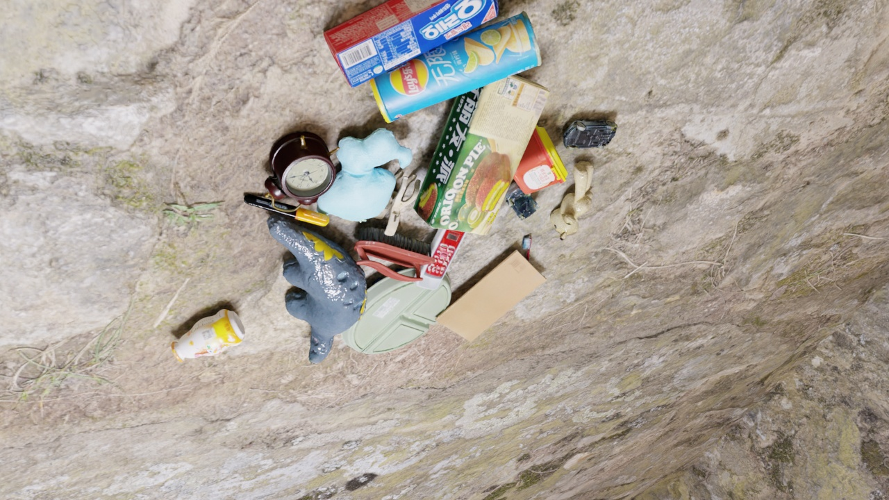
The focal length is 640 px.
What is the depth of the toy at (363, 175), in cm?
92.2
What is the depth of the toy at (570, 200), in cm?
116.4
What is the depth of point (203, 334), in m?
0.989
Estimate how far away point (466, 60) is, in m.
0.774
